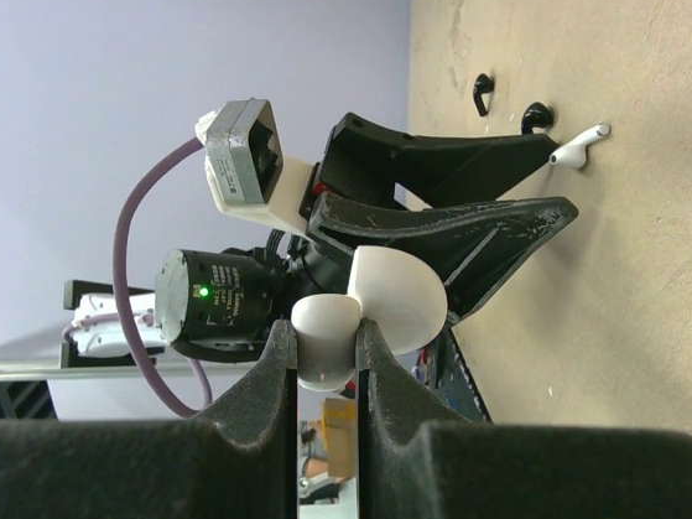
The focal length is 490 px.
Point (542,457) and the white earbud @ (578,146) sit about 9.5 inches from each other.
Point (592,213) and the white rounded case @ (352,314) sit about 6.5 inches from each other.
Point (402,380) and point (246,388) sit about 1.2 inches from each other.
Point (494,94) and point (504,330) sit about 7.1 inches from each other.
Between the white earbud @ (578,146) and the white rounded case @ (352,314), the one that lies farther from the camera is the white earbud.
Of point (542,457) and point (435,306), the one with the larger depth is point (435,306).
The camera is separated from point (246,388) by 3.5 inches.
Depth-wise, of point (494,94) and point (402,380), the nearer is point (402,380).
